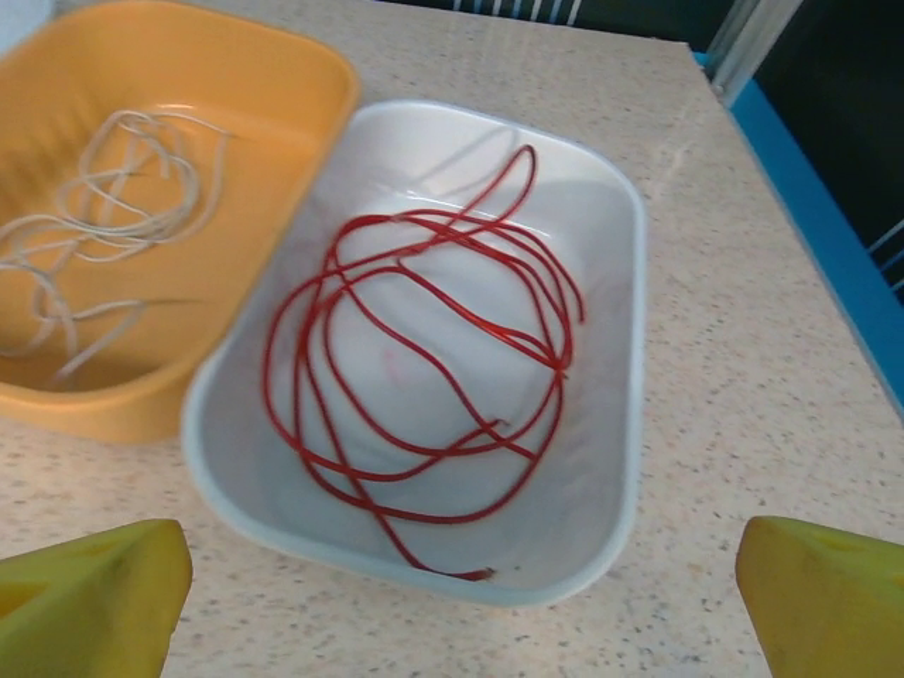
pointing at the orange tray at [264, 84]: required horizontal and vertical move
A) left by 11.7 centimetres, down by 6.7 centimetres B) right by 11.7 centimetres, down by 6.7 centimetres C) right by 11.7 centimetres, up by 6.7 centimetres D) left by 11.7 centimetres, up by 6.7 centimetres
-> D
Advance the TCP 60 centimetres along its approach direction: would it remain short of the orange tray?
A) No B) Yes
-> A
